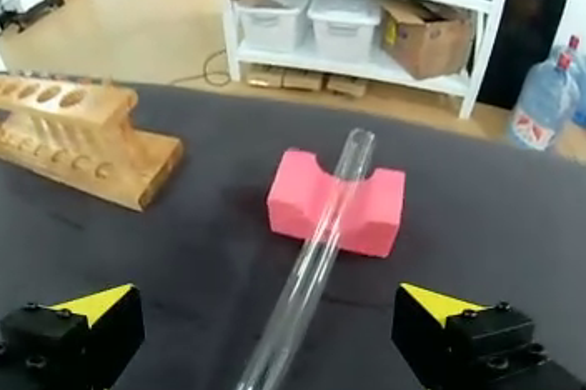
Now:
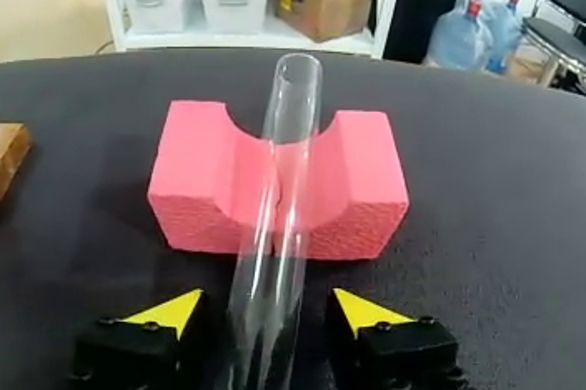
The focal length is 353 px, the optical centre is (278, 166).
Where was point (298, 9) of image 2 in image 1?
[402, 44]
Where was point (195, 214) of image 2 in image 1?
[290, 213]
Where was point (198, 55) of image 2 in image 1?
[304, 108]
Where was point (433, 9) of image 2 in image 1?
[528, 57]
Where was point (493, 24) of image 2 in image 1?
[583, 78]
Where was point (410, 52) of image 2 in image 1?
[502, 97]
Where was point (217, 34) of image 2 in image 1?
[325, 59]
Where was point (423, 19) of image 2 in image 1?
[517, 66]
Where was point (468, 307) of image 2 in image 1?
hidden
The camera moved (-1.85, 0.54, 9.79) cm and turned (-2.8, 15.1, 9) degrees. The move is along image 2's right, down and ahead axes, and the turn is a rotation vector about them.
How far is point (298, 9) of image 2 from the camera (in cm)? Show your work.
Match in image 1: (402, 44)
Lens distortion: too large to triangulate
Depth ≈ 135.4 cm
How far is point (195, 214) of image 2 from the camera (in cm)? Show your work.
Match in image 1: (290, 213)
Lens distortion: small
Without the rotation = (290, 213) rotated by (2.8, -15.1, -9) degrees = (202, 201)
Disparity in y = 201 - 214 = -13 px
Pixels from centre = 201 - 166 = 35 px
Depth = (focal length * move down - pixels from centre * move ahead) / disparity = (353 * 0.54 - 35 * 9.79) / (-13) = (190.62 - 342.65) / (-13) = -152.03 / (-13) = 11.7 cm
